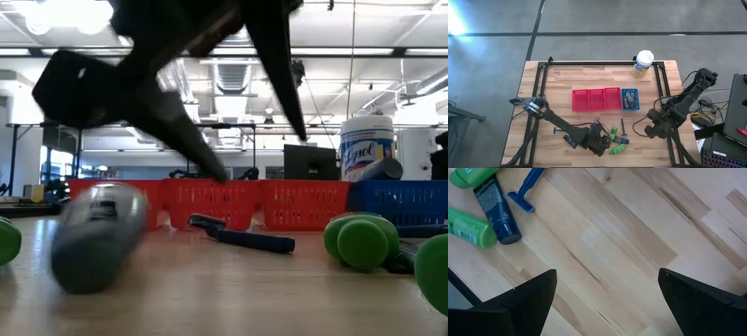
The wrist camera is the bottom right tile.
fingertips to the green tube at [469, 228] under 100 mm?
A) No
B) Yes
A) No
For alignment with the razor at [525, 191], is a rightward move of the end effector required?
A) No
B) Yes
A) No
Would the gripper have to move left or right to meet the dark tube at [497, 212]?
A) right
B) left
B) left
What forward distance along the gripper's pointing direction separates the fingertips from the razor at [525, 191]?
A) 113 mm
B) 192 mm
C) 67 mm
A) 113 mm
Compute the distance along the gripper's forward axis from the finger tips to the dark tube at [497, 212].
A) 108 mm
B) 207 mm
A) 108 mm
